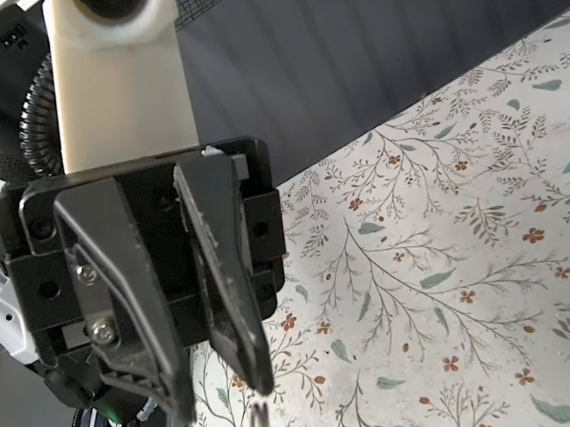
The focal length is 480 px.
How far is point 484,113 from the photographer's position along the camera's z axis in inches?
22.78

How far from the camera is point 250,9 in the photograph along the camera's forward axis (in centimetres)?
63.7

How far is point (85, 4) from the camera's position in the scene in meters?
0.14

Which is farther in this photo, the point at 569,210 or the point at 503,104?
the point at 503,104

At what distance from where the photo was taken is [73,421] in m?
0.57

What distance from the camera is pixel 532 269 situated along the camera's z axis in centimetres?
41.2

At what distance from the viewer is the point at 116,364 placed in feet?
0.49

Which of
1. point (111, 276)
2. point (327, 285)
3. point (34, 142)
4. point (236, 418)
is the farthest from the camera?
point (327, 285)

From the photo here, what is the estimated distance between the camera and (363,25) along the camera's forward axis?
675 millimetres

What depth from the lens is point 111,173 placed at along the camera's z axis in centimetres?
16.3

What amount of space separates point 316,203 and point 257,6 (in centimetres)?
25.8

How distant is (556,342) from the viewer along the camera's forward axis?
36.2 centimetres

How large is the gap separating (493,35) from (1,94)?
697mm

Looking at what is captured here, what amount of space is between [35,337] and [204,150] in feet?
0.30

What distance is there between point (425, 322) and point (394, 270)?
7.0 cm

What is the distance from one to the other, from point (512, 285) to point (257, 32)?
44.3cm

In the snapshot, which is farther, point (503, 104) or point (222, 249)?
point (503, 104)

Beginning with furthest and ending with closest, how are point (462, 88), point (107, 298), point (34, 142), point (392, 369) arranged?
point (462, 88) → point (392, 369) → point (34, 142) → point (107, 298)

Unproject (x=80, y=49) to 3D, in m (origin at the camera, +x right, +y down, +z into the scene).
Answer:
(-0.062, -0.046, 0.143)

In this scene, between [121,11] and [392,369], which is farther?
[392,369]

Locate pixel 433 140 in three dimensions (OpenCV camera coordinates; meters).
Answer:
(0.181, -0.085, 0.597)

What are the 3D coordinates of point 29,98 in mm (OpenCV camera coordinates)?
(-114, -48, 208)

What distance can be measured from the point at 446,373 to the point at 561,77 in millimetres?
363
